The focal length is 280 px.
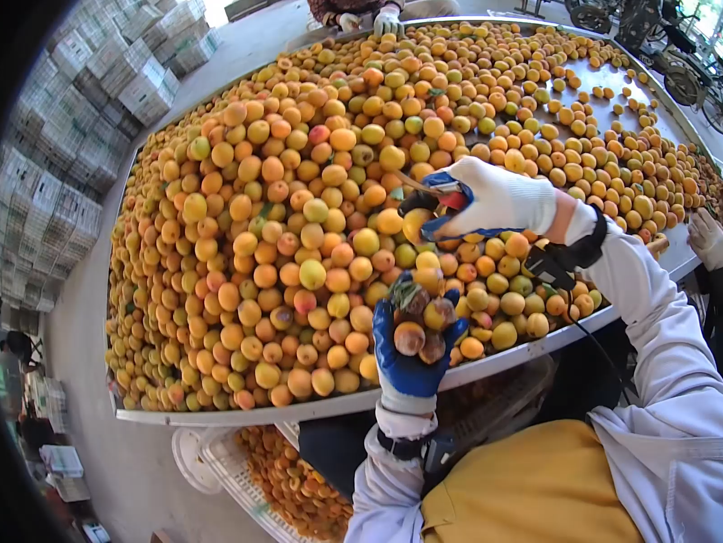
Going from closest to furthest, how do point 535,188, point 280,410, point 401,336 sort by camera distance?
point 535,188 → point 401,336 → point 280,410

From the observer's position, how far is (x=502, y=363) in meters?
0.358

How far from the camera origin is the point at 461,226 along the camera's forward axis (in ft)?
0.806

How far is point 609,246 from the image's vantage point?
200mm

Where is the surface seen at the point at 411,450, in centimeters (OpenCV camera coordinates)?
(5.6, 23.1, 30.0)

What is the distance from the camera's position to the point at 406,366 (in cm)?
31.3

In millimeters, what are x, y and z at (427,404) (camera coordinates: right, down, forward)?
(78, 167, 314)

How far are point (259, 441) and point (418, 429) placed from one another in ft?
2.262

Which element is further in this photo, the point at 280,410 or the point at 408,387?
the point at 280,410

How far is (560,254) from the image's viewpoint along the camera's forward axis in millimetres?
246

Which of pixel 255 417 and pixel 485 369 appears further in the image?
pixel 255 417

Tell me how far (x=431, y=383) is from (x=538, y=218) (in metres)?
0.228

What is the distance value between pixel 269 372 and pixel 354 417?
0.155 m

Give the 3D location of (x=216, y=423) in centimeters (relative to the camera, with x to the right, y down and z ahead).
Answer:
(-29.7, 29.1, 43.3)

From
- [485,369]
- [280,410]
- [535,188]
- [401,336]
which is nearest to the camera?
[535,188]

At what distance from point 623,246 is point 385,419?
346 mm

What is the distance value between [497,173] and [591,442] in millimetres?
305

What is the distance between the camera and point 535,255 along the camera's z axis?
267 mm

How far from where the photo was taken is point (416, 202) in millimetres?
282

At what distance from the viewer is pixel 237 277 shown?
0.466 m

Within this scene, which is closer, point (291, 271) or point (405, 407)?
point (405, 407)

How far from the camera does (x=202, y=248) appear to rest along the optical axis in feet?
1.415

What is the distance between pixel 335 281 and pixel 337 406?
0.645 feet
